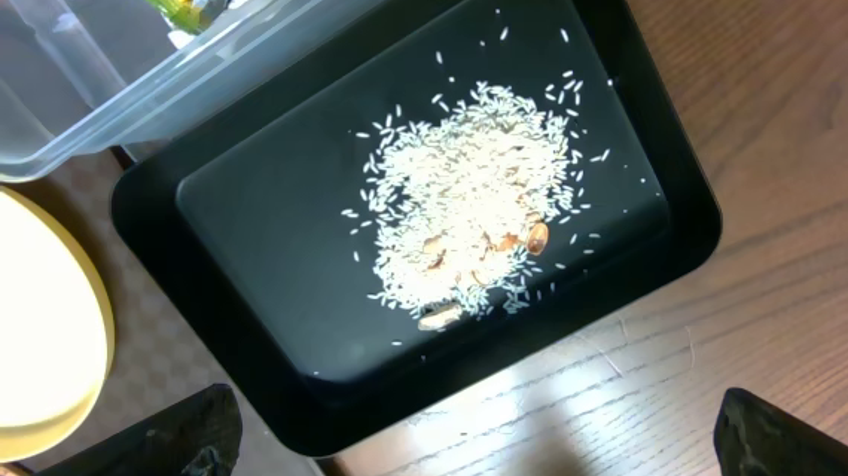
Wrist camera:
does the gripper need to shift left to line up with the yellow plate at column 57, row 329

yes

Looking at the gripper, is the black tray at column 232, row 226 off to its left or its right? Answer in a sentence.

The lateral correction needed for the black tray at column 232, row 226 is to the left.

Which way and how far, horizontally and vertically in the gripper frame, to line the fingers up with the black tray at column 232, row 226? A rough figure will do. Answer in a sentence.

The alignment correction needed for the black tray at column 232, row 226 in the gripper's frame is 14 cm to the left and 3 cm down.

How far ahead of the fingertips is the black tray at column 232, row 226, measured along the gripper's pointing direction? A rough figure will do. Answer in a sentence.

To be level with the black tray at column 232, row 226, the gripper must still advance 19 cm.

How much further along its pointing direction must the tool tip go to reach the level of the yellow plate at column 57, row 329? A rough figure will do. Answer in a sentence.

The remaining forward travel before the fingers are even with the yellow plate at column 57, row 329 is 18 cm.

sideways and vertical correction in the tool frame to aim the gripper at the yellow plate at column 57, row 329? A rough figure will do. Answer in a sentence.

The alignment correction needed for the yellow plate at column 57, row 329 in the gripper's own frame is 26 cm to the left and 10 cm down.

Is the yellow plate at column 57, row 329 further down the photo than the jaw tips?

No.

